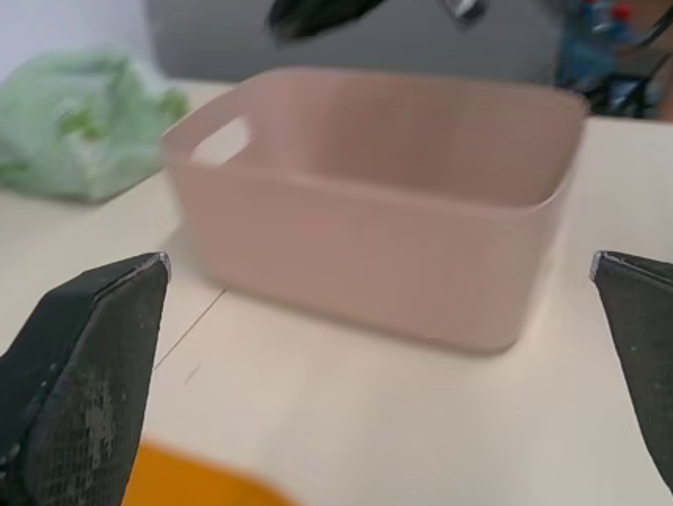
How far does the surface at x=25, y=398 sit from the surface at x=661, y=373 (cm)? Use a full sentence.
The Euclidean distance from the surface at x=661, y=373 to the surface at x=25, y=398 measures 7.6cm.

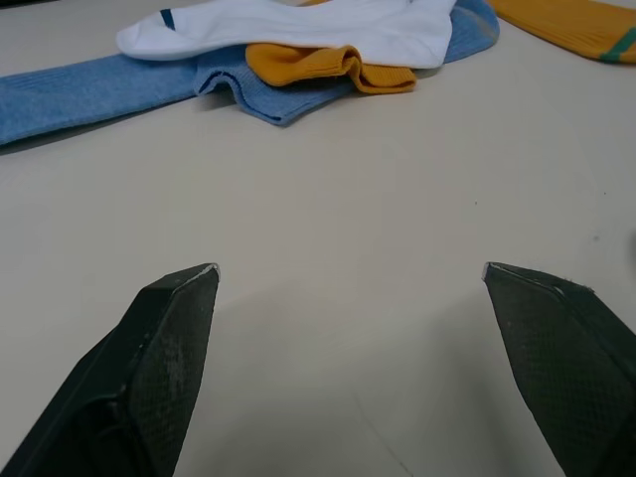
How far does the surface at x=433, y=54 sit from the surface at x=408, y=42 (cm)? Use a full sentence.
The Euclidean distance from the surface at x=408, y=42 to the surface at x=433, y=54 measures 1.8cm.

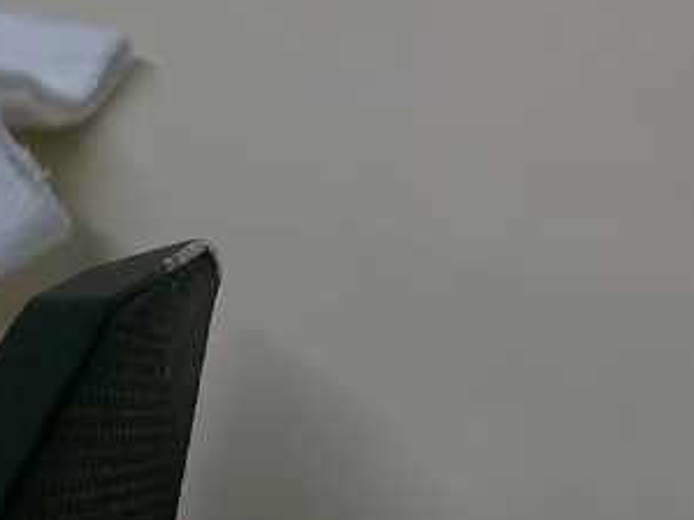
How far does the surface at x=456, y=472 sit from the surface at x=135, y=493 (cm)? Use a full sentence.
The Euclidean distance from the surface at x=135, y=493 to the surface at x=456, y=472 measures 4.4cm.

